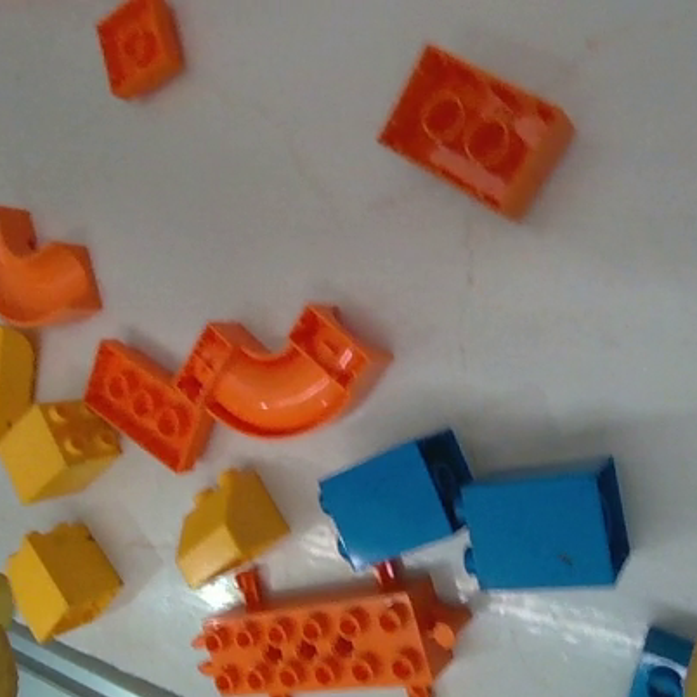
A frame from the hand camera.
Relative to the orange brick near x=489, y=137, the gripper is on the left.
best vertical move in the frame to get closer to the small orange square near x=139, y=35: up
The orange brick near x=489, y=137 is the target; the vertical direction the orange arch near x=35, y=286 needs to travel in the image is up.
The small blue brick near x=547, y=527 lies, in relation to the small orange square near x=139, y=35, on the right side of it in the image.
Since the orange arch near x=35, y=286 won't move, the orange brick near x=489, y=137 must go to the left in the image to meet it.
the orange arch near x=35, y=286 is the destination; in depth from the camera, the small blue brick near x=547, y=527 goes farther
